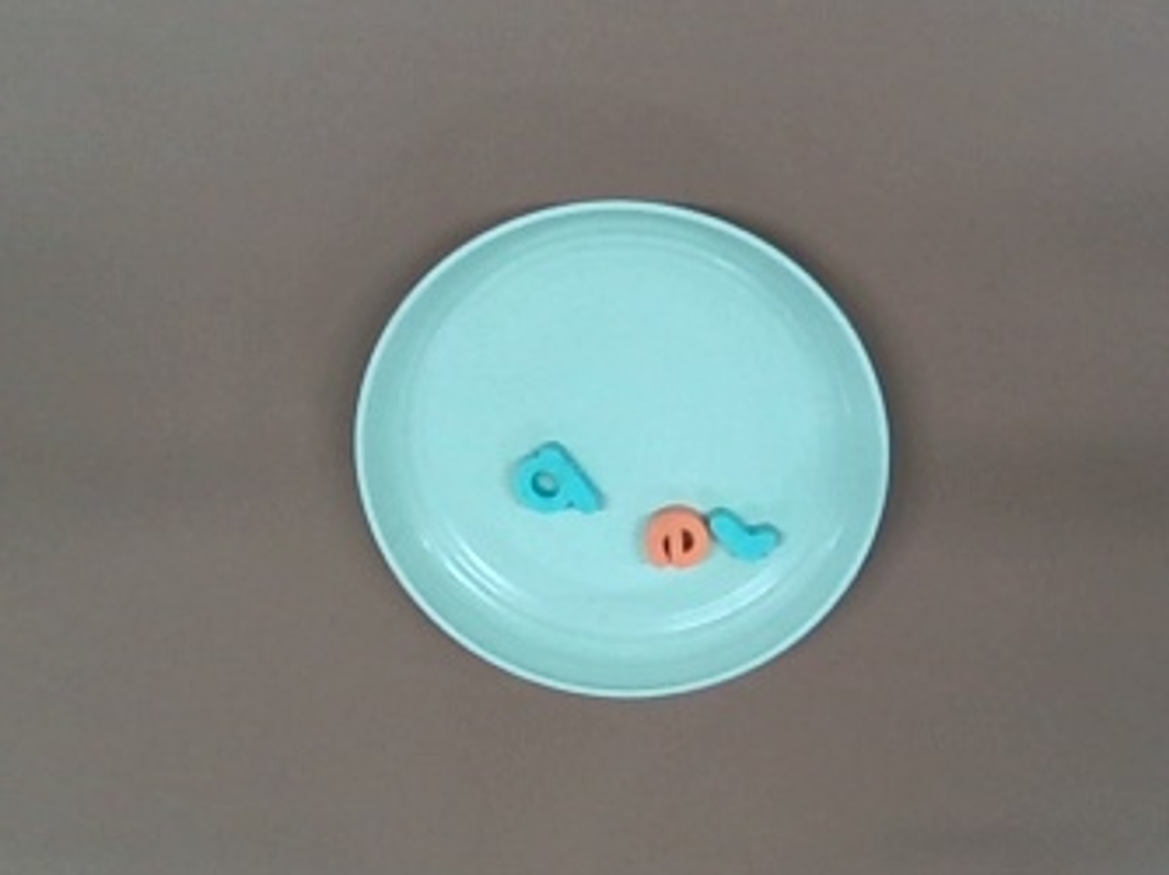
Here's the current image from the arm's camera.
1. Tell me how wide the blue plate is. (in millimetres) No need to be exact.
197 mm
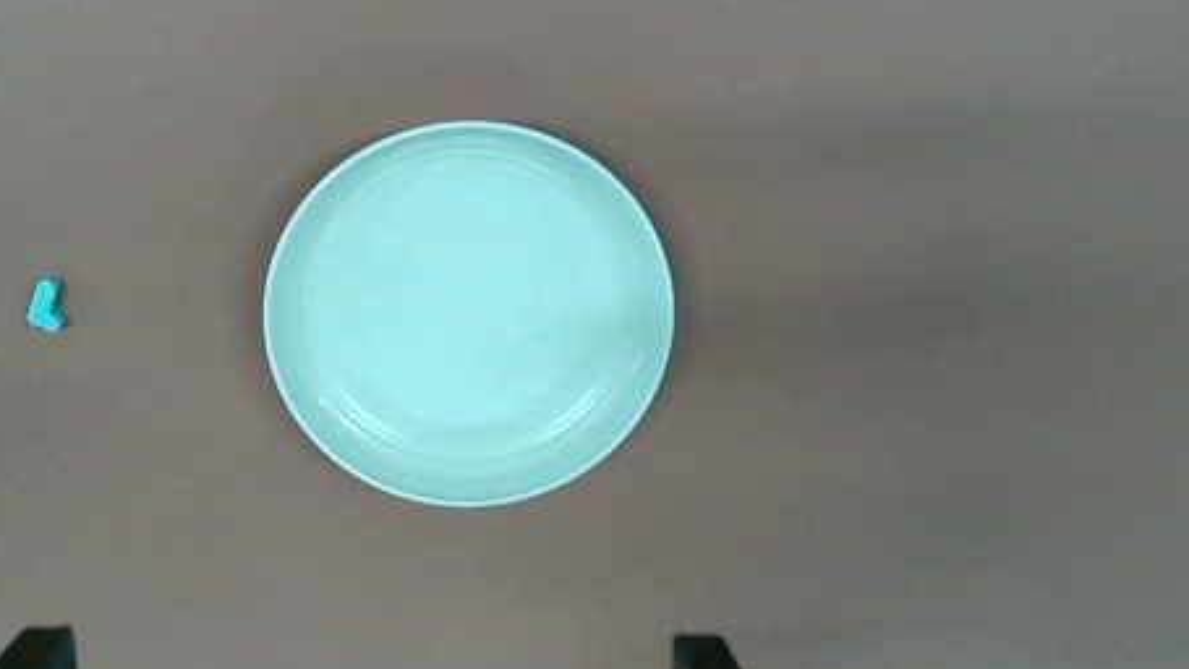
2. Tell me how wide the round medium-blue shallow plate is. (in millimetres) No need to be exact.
198 mm
